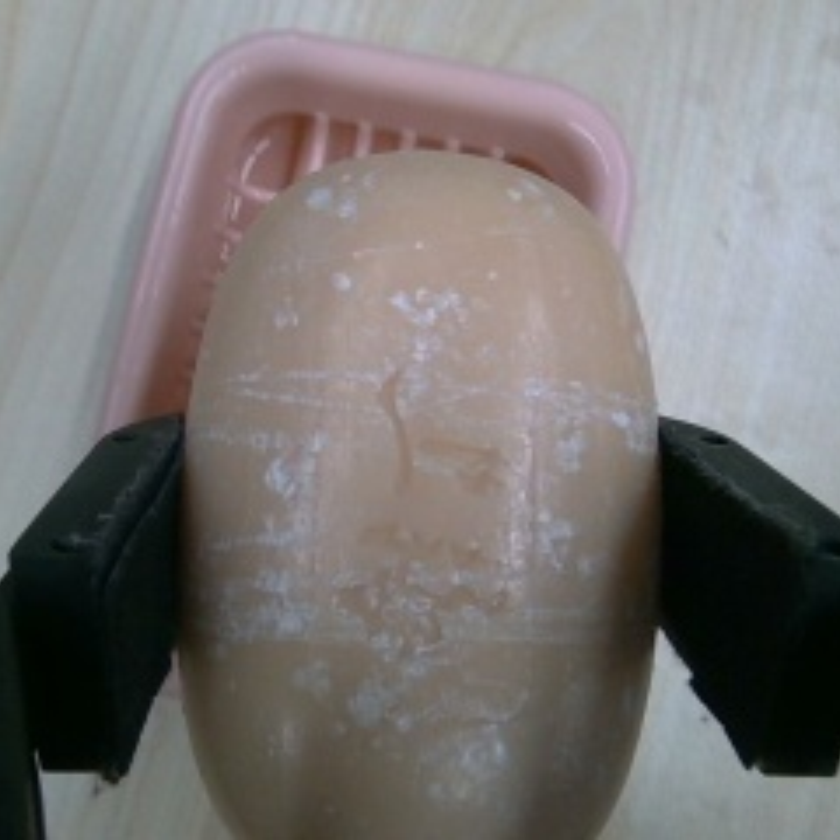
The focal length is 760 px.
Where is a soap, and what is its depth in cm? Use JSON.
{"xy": [418, 621], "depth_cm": 7.3}
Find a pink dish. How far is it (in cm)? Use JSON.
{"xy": [302, 99], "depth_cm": 14.5}
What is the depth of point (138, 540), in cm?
7.4
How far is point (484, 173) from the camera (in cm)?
8.8
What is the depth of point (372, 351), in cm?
7.7
